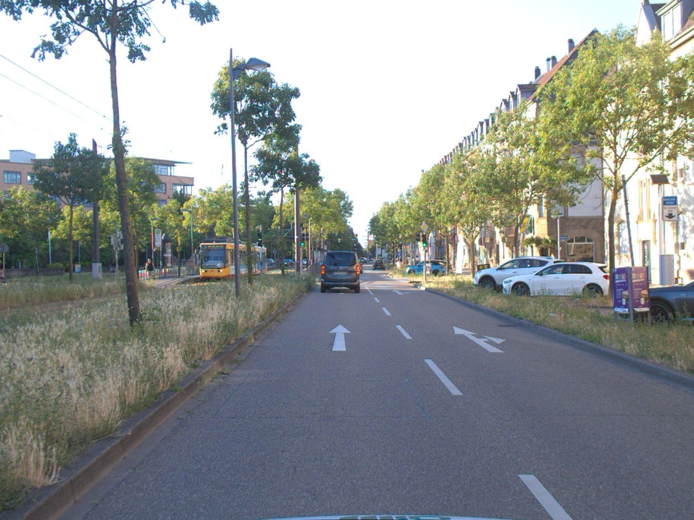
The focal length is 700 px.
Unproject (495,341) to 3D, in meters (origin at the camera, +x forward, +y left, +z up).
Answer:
(13.40, -2.84, -1.49)

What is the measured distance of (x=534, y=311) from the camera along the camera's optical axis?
17.4m

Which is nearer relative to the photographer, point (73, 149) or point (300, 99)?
point (300, 99)

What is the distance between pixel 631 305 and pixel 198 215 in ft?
215

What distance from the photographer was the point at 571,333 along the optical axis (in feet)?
45.2

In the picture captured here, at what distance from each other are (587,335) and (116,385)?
927 cm

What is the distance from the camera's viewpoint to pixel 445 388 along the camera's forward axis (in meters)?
8.42

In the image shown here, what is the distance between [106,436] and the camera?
544cm

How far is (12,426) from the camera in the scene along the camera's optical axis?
5.15 m

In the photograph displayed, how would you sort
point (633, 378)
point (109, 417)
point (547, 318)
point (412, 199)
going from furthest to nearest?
1. point (412, 199)
2. point (547, 318)
3. point (633, 378)
4. point (109, 417)

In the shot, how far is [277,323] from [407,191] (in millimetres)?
58919

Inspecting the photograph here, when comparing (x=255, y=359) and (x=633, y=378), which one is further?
(x=255, y=359)

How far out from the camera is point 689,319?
42.1 feet

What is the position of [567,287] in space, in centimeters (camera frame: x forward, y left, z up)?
(2633, -832, -100)

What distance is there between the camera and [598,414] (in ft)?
23.0

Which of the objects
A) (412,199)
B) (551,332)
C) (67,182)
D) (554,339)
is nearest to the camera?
(554,339)

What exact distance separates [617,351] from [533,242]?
53.9 metres

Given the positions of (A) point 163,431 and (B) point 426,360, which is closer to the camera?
(A) point 163,431

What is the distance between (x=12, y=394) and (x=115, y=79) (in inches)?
252

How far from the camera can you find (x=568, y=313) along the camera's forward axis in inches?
634

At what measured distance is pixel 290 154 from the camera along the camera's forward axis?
37934mm

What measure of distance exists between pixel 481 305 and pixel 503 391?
1419 centimetres

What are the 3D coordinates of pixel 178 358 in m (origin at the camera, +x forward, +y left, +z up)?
(8.41, 2.01, -1.12)
